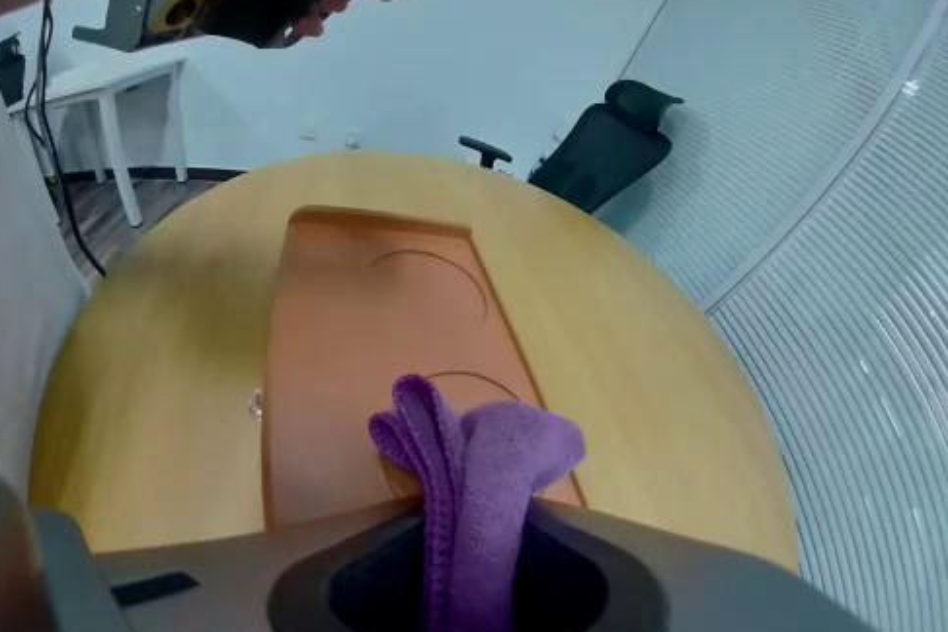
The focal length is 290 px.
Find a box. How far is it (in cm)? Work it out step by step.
Location: (363, 330)
Edge pixels: (266, 365), (530, 374)
Size in the image = √((530 - 266)² + (374 - 365)²) = 264 px
Real size ≈ 14.6 cm
Depth = focal length · real size / size in the image = 290 · 14.6 / 264 = 16.0 cm
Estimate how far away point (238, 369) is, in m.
0.173
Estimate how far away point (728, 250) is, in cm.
68.1
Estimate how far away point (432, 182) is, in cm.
45.3
